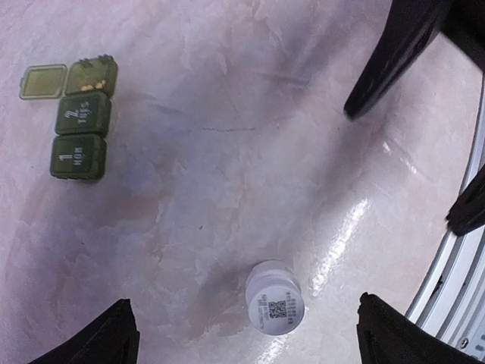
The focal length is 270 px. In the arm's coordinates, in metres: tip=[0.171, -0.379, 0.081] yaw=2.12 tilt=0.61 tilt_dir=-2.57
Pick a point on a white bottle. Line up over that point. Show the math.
White bottle: at (275, 302)
Where the gripper would land: (247, 303)
Gap right in the image ≈ 0.012 m
Gap up in the image ≈ 0.001 m
Image right, in the arm's axes = (cos(yaw), sin(yaw)) = (cos(2.12), sin(2.12)) = (-0.522, 0.853)
Image up, in the arm's axes = (-sin(yaw), cos(yaw)) = (-0.853, -0.522)
Move = gap right * image right + gap up * image up = 0.012 * (-0.522, 0.853) + 0.001 * (-0.853, -0.522) = (-0.007, 0.010) m
Target = tip + move = (0.171, -0.379) + (-0.007, 0.010) = (0.164, -0.369) m
Distance to move = sqrt((-0.007)^2 + 0.010^2) = 0.012 m
Already lined up (within 0.02 m)? 0.012 < 0.02, so yes
